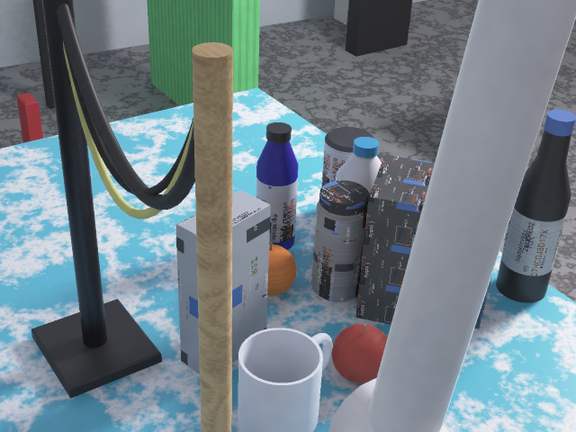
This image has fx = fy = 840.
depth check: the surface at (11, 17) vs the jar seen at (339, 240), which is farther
the surface at (11, 17)
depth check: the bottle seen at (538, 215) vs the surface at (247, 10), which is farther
the surface at (247, 10)
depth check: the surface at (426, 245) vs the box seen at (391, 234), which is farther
the box seen at (391, 234)
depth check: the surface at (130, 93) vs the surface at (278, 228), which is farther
the surface at (130, 93)
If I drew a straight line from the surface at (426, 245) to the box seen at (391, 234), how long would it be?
approx. 335 millimeters
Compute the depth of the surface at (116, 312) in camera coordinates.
approx. 929 millimeters
